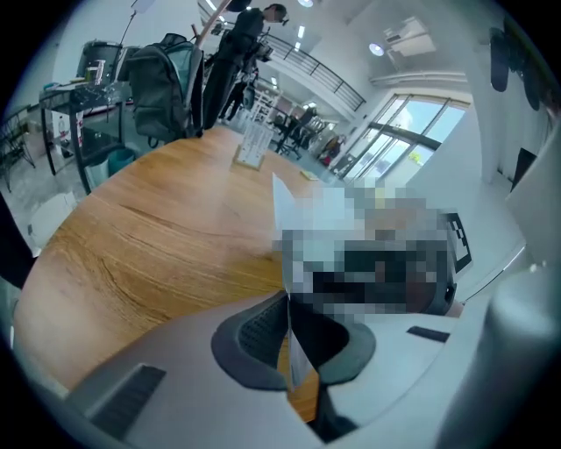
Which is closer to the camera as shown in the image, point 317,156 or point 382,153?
point 382,153

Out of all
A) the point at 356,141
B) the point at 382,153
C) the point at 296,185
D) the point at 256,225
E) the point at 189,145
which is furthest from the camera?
the point at 356,141

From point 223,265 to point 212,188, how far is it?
18.6cm

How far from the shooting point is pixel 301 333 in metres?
0.085

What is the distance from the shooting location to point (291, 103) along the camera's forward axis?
4015 millimetres

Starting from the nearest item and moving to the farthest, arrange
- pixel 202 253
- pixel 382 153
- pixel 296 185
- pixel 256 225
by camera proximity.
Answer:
pixel 202 253 < pixel 256 225 < pixel 296 185 < pixel 382 153

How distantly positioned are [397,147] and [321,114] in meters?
3.192

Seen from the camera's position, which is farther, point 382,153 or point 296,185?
point 382,153

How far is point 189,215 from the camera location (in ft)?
0.667

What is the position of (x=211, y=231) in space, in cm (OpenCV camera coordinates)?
(-12.4, 1.3, 20.8)

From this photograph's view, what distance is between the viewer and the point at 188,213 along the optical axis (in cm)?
20.5

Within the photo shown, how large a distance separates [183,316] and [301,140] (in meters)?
3.333

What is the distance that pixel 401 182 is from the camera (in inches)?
101.58

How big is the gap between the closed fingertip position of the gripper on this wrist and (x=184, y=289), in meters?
0.140

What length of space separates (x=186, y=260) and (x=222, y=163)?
320 mm

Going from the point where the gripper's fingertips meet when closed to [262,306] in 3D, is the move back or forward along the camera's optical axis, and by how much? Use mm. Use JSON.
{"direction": "back", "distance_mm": 31}

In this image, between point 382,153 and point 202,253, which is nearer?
point 202,253

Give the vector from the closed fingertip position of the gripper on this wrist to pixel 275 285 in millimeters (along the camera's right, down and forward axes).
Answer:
(-24, 47, 97)

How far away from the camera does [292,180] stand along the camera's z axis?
1.879 feet

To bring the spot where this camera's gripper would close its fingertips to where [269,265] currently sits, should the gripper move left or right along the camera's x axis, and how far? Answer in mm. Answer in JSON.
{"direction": "left", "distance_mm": 35}

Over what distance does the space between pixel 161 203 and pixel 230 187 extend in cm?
16.4

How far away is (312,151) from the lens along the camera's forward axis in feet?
15.784

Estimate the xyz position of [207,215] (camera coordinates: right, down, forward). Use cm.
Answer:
(-14.3, -1.7, 22.5)

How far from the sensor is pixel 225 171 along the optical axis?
347 mm

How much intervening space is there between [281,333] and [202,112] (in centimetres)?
71.1

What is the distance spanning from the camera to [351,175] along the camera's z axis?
408.4 centimetres

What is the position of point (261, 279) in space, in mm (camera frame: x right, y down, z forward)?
(-38, 88, 203)
